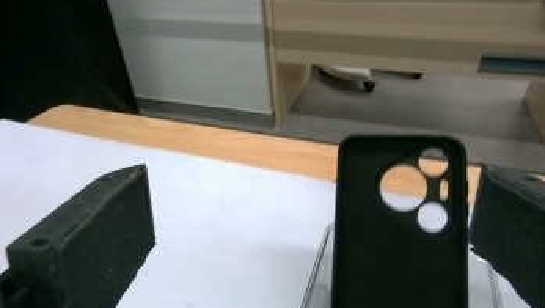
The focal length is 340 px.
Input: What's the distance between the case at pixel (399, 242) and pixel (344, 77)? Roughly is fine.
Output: 1.8 metres.
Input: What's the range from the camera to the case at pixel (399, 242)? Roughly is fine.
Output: 0.2 metres.
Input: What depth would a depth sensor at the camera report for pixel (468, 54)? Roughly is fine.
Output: 1.2 metres.
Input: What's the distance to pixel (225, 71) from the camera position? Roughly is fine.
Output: 1.6 metres.
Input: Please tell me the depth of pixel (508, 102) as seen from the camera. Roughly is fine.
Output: 1.7 metres.
